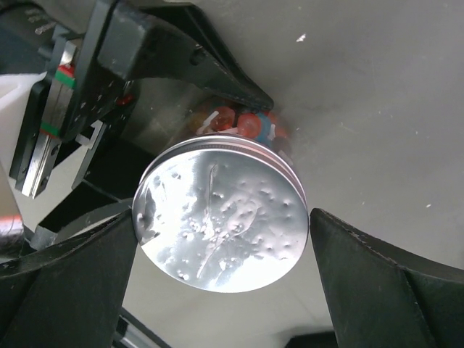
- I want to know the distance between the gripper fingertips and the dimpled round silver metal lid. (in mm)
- 16 millimetres
